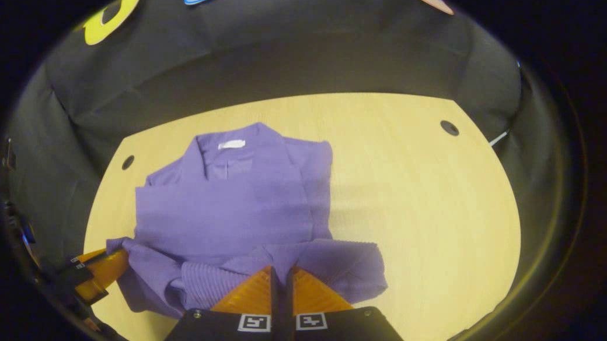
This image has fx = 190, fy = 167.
State how much farther from the camera the spot at [208, 97] is than the spot at [308, 154]. [centimeters]
11.6 cm
In this picture, how far from the camera is the spot at [277, 231]? [centimeters]
23.7 cm
The spot at [288, 199] vs the spot at [317, 91]: is the first one farther from the camera?
no
